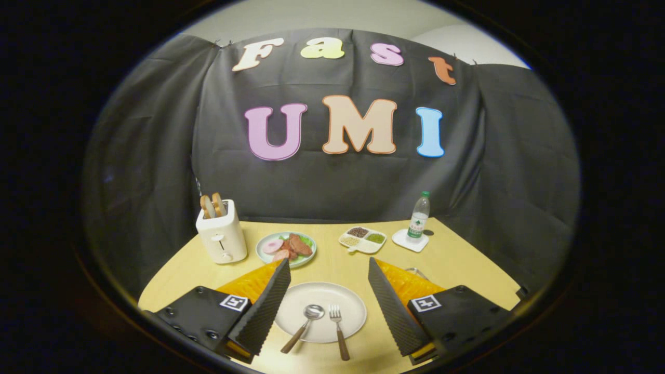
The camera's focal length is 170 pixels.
Tell me which of the surface at [384, 163] and the surface at [356, 234] sits nearer to the lens. Reply in plain English.

Between the surface at [384, 163] and the surface at [356, 234], the one more in the foreground is the surface at [356, 234].

Which is farther away in this picture, the surface at [450, 112] or the surface at [477, 221]? Reply in plain English.

When the surface at [450, 112] and the surface at [477, 221] are compared by camera distance, the farther is the surface at [477, 221].

what's the real distance the surface at [317, 201] to the surface at [384, 163]
Measure in cm. Reply in plain English.

Taking depth into account, the surface at [317, 201] and the surface at [384, 163] are 38.6 centimetres apart.

Range to the surface at [317, 201] in cm? Reply in plain English.

The depth of the surface at [317, 201] is 81.0 centimetres.

What's the spatial distance between the surface at [477, 221] and the surface at [356, 234] in cm? Reply in plain English.

The estimated distance from the surface at [356, 234] to the surface at [477, 221] is 90.4 centimetres.

Measure how far the surface at [450, 202] and the surface at [301, 194] are from each other. Measure in cm. Reply in plain English.

The actual distance between the surface at [450, 202] and the surface at [301, 194] is close to 85.6 centimetres.

